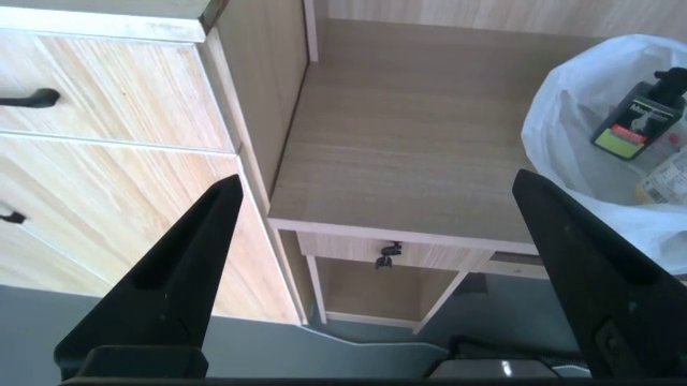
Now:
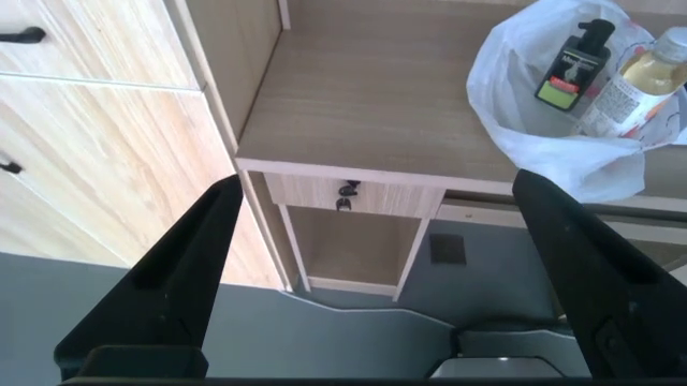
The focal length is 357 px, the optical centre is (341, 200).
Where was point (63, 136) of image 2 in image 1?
[74, 191]
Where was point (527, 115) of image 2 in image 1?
[586, 165]
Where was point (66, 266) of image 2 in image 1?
[67, 296]
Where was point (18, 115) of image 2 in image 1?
[24, 170]
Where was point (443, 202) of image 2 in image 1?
[491, 259]
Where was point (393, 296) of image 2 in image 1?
[413, 329]
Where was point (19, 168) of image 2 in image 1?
[23, 218]
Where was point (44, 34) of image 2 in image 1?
[59, 96]
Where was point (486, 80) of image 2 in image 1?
[540, 126]
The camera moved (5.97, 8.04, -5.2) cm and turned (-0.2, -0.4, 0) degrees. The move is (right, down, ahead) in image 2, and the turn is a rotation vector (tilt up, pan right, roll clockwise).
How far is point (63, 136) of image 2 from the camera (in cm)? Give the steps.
Match in image 1: (74, 191)
Lens distortion: small
Corrected for the turn = (74, 191) rotated by (0.2, 0.4, 0) degrees = (78, 190)
Parallax in y = 190 - 136 = 54 px
Pixels from centre = 190 - 200 = -10 px
Depth = (focal length * move down - pixels from centre * move ahead) / parallax = (357 * 8.04 - (-10) * (-5.2)) / 54 = (2870.28 - 52) / 54 = 2818.28 / 54 = 52.2 cm
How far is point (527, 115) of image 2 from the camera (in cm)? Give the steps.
Match in image 1: (586, 165)
Lens distortion: small
Corrected for the turn = (586, 165) rotated by (0.2, 0.4, 0) degrees = (590, 164)
Parallax in x = 590 - 527 = 63 px
Pixels from centre = 590 - 341 = 249 px
Depth = (focal length * move right - pixels from centre * move ahead) / parallax = (357 * 5.97 - 249 * (-5.2)) / 63 = (2131.29 - (-1294.8)) / 63 = 3426.09 / 63 = 54.4 cm
